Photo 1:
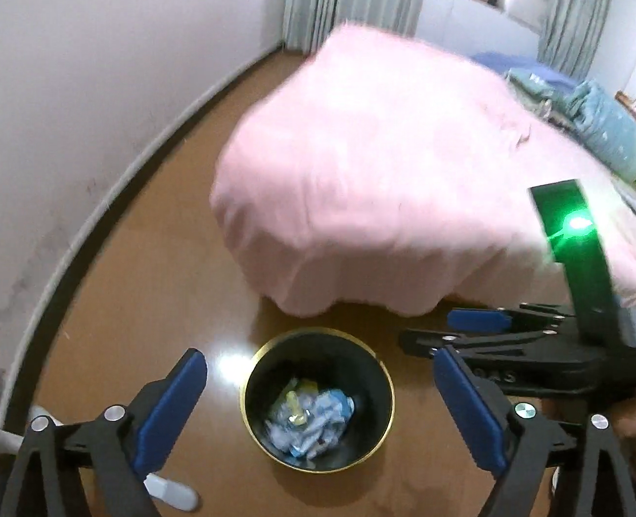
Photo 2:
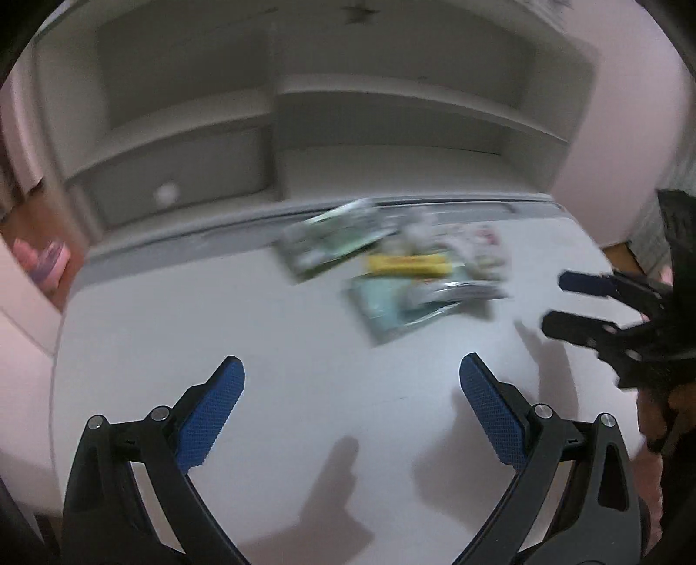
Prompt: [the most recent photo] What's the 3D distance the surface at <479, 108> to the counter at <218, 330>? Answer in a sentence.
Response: The segment joining the surface at <479, 108> and the counter at <218, 330> has a length of 16.5 inches.

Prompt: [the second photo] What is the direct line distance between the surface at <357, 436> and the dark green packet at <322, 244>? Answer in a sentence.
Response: Measured point to point, the surface at <357, 436> and the dark green packet at <322, 244> are 7.1 inches apart.

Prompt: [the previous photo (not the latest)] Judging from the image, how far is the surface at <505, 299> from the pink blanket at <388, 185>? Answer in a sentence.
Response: The straight-line distance between the surface at <505, 299> and the pink blanket at <388, 185> is 14.6 inches.

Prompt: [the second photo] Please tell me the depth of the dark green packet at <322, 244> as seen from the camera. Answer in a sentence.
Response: The photo places the dark green packet at <322, 244> at a depth of 10.5 inches.

